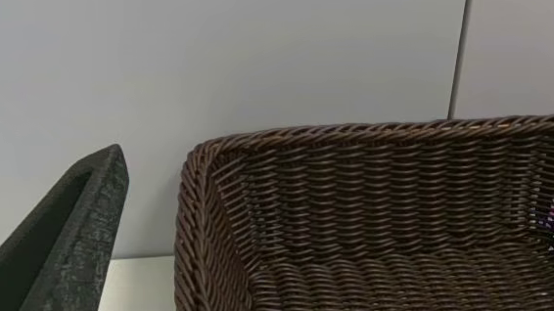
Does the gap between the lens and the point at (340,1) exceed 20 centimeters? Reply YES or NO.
YES
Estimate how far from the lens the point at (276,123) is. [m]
0.436 meters
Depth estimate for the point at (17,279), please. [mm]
87 millimeters
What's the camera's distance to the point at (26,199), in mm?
459 millimeters
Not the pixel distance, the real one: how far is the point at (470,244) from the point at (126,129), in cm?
26.3 centimeters
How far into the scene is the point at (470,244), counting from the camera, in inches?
18.4 inches
